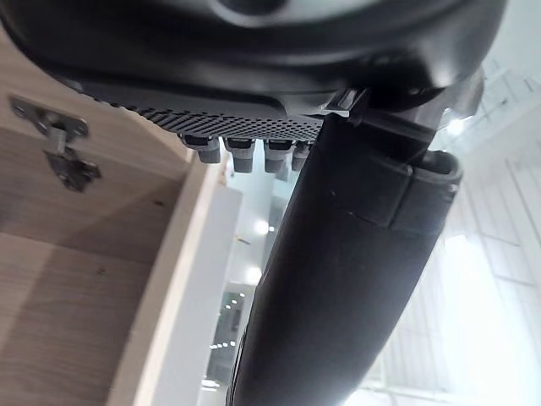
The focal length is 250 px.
As for the surface at <237, 133> and the surface at <104, 50>, the farther away is the surface at <237, 133>.
The depth of the surface at <189, 209> is 234 mm.
The surface at <237, 161> is at a depth of 142 mm.
In camera coordinates, the surface at <156, 24> has a depth of 36 mm.
The range from the camera to the surface at <19, 256> is 381 mm.
Judging by eye, the surface at <13, 386> is 318 mm from the camera.
